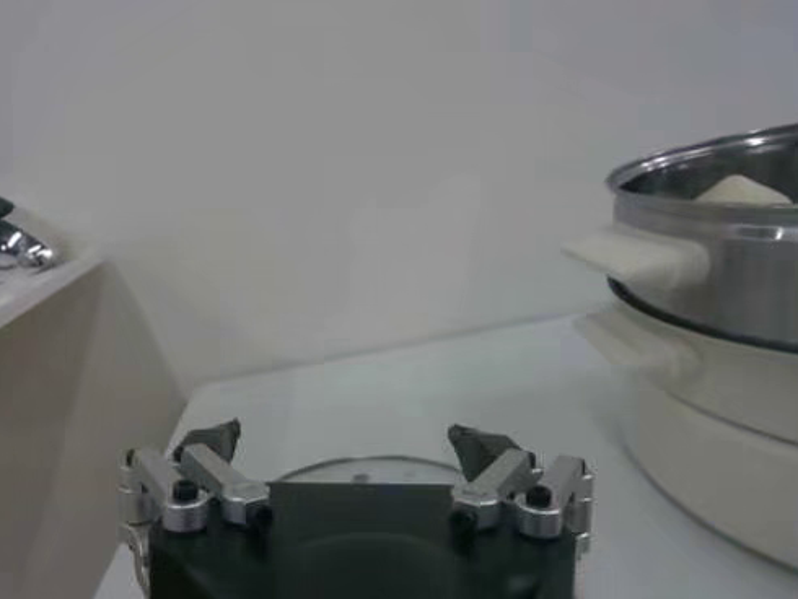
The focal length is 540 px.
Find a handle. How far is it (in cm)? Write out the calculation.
Location: (644, 259)
Edges: (573, 242), (708, 274)
Apparent size = sqrt((708 - 573)^2 + (274 - 242)^2) = 139 px
Physical size ≈ 7.8 cm
Depth = focal length * physical size / apparent size = 540 * 7.8 / 139 = 30.3 cm
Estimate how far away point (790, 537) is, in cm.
29.5
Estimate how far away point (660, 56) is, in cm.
58.2
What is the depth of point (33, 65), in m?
0.60
